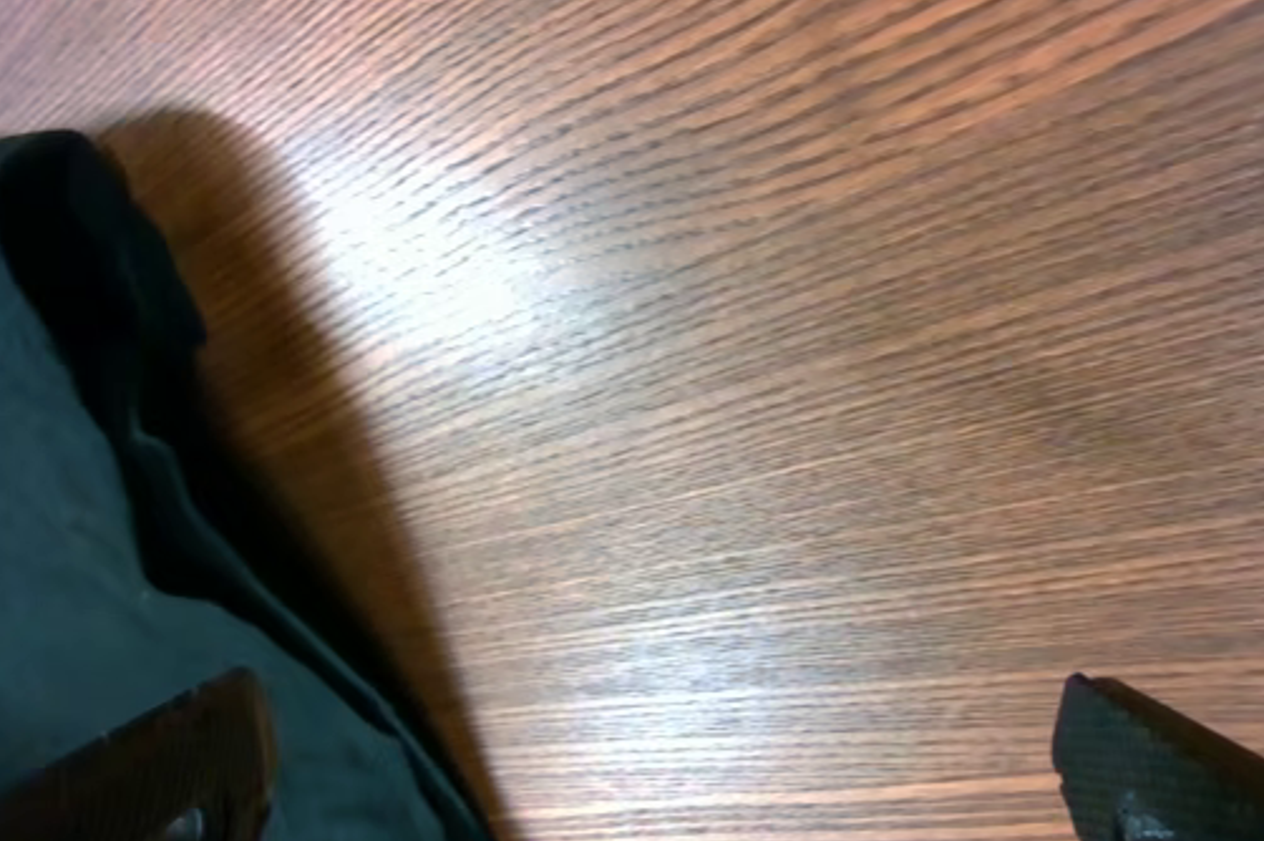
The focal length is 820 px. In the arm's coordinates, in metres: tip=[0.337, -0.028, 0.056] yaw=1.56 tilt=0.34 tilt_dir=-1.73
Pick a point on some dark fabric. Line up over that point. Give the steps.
Dark fabric: at (76, 600)
Where the gripper would land: (800, 476)
Gap right in the picture ≈ -0.208 m
Gap up in the picture ≈ -0.071 m
Picture right, in the arm's axes = (cos(yaw), sin(yaw)) = (cos(1.56), sin(1.56)) = (0.011, 1.000)
Picture up, in the arm's axes = (-sin(yaw), cos(yaw)) = (-1.000, 0.011)
Move = gap right × picture right + gap up × picture up = -0.208 × (0.011, 1.000) + (-0.071) × (-1.000, 0.011) = (0.069, -0.209) m
Goal = tip + move = (0.337, -0.028) + (0.069, -0.209) = (0.406, -0.237) m
Distance to move = √(0.069² + (-0.209)²) = 0.220 m
Already lined up (within 0.02 m)? 0.220 ≥ 0.02, so no
